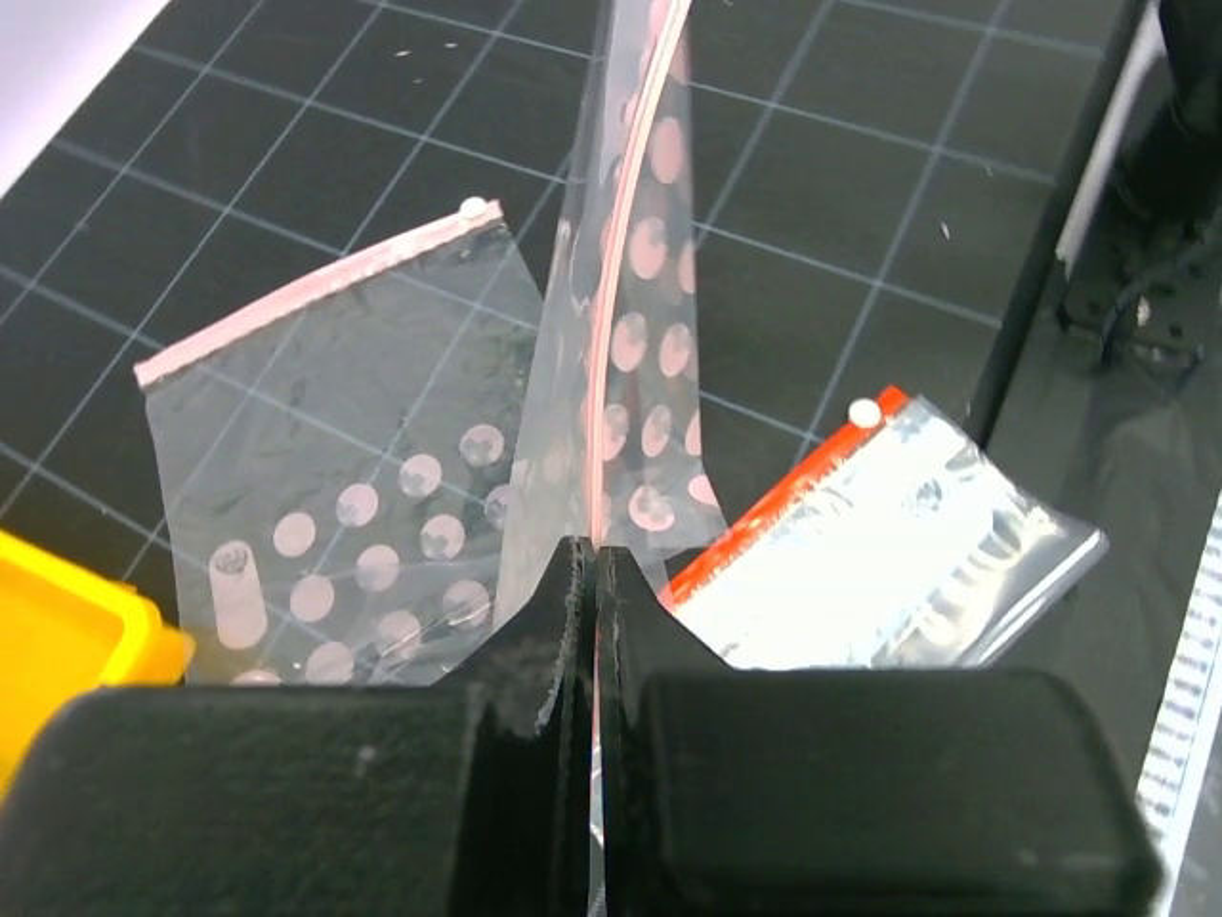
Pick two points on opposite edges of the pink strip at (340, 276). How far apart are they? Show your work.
True span ≈ 26.0 cm
Opposite edges: (136, 374), (496, 203)
Span in the image = √((496 − 136)² + (374 − 203)²) = 399 px
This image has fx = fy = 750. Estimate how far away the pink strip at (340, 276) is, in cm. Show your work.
Depth = focal length × true span ÷ span in the image = 750 × 26.0 ÷ 399 = 48.9 cm
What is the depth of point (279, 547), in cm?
42.7
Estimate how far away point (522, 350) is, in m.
0.449
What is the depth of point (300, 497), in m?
0.437
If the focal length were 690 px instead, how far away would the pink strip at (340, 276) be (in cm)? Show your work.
Depth = focal length × true span ÷ span in the image = 690 × 26.0 ÷ 399 = 45.0 cm
